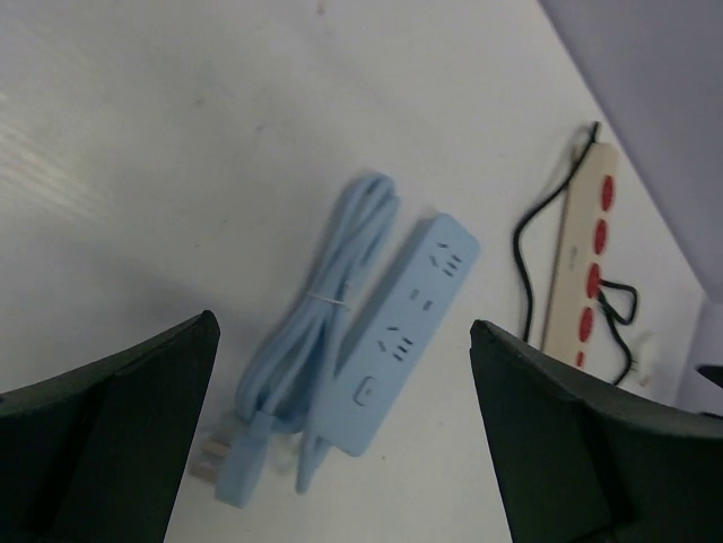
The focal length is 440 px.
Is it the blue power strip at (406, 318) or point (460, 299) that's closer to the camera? the blue power strip at (406, 318)
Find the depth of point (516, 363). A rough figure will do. approx. 104 millimetres
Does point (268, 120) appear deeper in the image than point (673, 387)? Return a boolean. false
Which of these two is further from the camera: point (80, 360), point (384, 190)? point (384, 190)
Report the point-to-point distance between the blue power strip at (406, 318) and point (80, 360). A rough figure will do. approx. 185 millimetres
